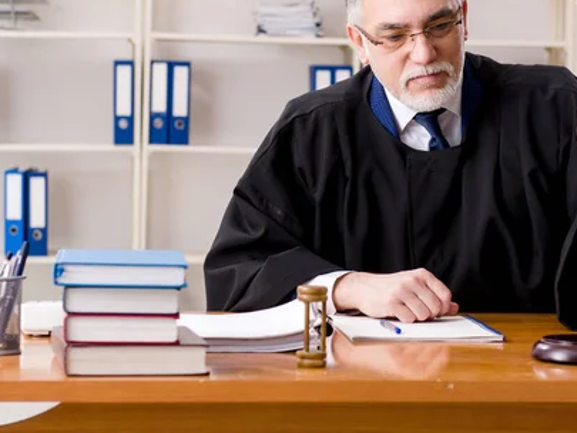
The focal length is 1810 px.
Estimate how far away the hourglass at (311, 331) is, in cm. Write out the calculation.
Endpoints: (312, 285), (312, 368)
Physical size ≈ 14.5 cm
Size in the image = 368 - 285 = 83 px
Depth = focal length · physical size / size in the image = 1810 · 14.5 / 83 = 316.2 cm
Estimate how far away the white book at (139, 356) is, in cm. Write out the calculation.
Endpoints: (53, 351), (206, 351)
Physical size ≈ 25.4 cm
Size in the image = 206 - 53 = 153 px
Depth = focal length · physical size / size in the image = 1810 · 25.4 / 153 = 300.5 cm
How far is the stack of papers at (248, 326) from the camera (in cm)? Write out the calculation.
Endpoints: (179, 323), (303, 308)
Physical size ≈ 24.2 cm
Size in the image = √((303 - 179)² + (323 - 308)²) = 125 px
Depth = focal length · physical size / size in the image = 1810 · 24.2 / 125 = 350.4 cm
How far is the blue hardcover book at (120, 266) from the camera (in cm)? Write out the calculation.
Endpoints: (53, 267), (186, 269)
Physical size ≈ 22.4 cm
Size in the image = √((186 - 53)² + (269 - 267)²) = 133 px
Depth = focal length · physical size / size in the image = 1810 · 22.4 / 133 = 304.8 cm
